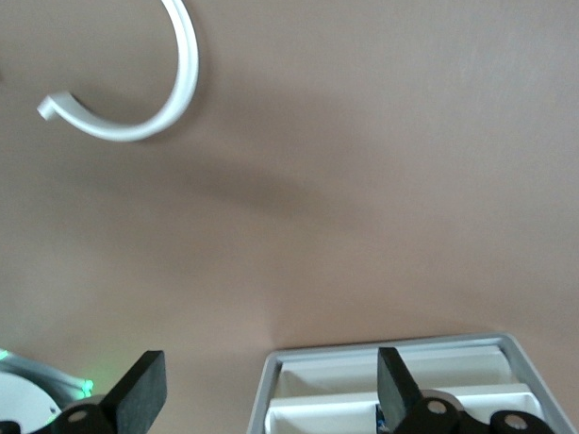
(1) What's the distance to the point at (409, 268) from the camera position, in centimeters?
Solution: 39
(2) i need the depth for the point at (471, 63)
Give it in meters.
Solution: 0.30
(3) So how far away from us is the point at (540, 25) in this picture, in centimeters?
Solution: 29
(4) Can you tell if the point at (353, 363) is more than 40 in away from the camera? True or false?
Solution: False
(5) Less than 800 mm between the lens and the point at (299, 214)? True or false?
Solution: True
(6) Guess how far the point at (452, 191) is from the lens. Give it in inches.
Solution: 14
